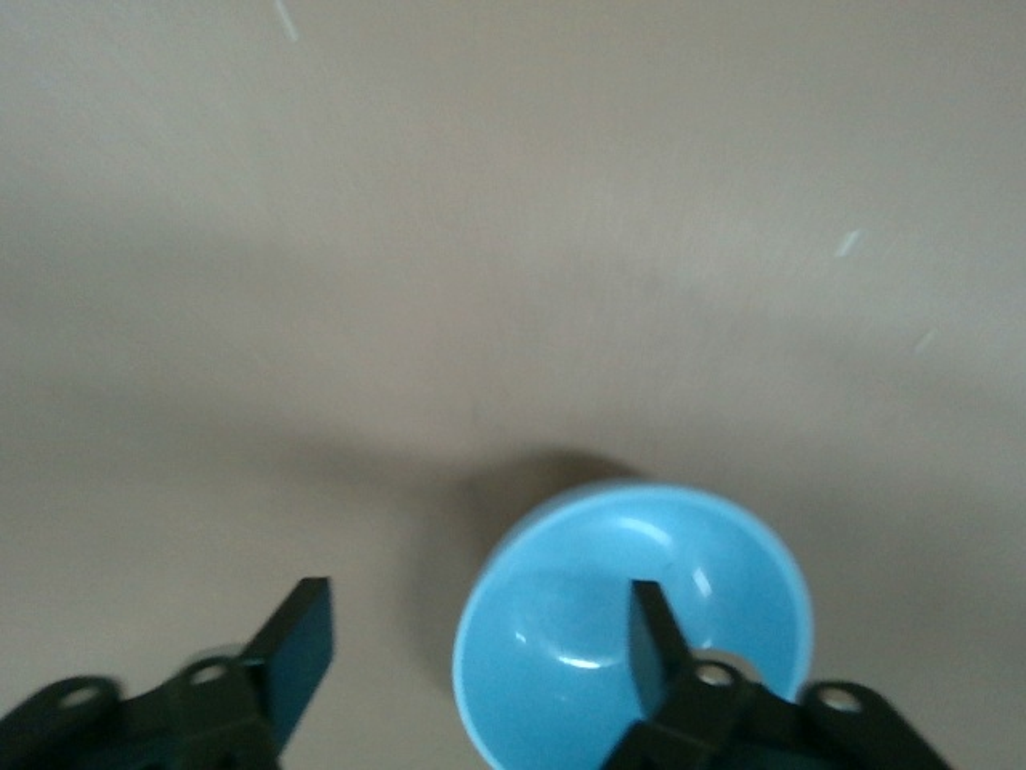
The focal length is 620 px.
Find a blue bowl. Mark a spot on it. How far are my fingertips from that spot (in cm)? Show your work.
Where the fingertips would meet: pixel (479, 626), depth ≈ 16.4 cm
Blue bowl: pixel (547, 697), depth ≈ 25.2 cm
Ahead = object depth − fingertip depth = 25.2 − 16.4 = 8.8 cm
Right of the fingertips ≈ 2.2 cm
Down from the fingertips ≈ 6.2 cm
Straight-line distance = √(ahead² + right² + down²) = √(8.8² + 2.2² + 6.2²) = 11.0 cm
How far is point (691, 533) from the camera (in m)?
0.257
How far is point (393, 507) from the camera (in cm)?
25.7
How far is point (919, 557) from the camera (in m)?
0.290
